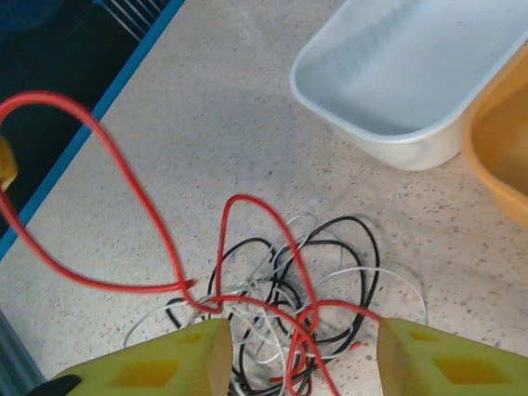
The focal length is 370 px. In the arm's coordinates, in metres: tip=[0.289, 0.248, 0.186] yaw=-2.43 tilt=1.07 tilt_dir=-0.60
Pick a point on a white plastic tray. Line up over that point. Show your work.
White plastic tray: pixel (395, 66)
Where the gripper would land: (424, 387)
Error right in the image ≈ 0.025 m, after correcting for the viewing angle (in raw pixels, the point is left of the landing spot)
Error up in the image ≈ 0.276 m
Image right, in the arm's axes = (cos(yaw), sin(yaw)) = (cos(-2.43), sin(-2.43)) = (-0.757, -0.653)
Image up, in the arm's axes = (-sin(yaw), cos(yaw)) = (0.653, -0.757)
Move = error right × image right + error up × image up = 0.025 × (-0.757, -0.653) + 0.276 × (0.653, -0.757) = (0.161, -0.225) m
Goal = tip + move = (0.289, 0.248) + (0.161, -0.225) = (0.450, 0.023) m
Length of the move = √(0.161² + (-0.225)²) = 0.277 m
Lined up already (within 0.02 m)? 0.277 ≥ 0.02, so no
